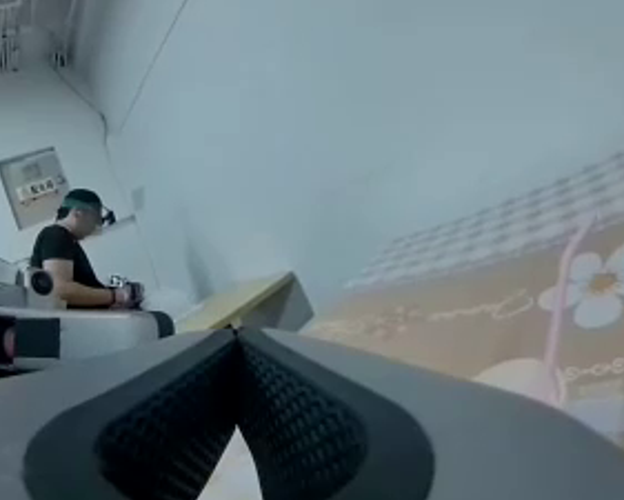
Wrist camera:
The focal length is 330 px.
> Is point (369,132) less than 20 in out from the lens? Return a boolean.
false
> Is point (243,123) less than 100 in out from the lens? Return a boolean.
true
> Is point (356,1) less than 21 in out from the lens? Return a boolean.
false
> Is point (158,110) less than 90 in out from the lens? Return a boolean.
true
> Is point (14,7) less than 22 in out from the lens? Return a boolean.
false
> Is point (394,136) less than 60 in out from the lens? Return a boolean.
true
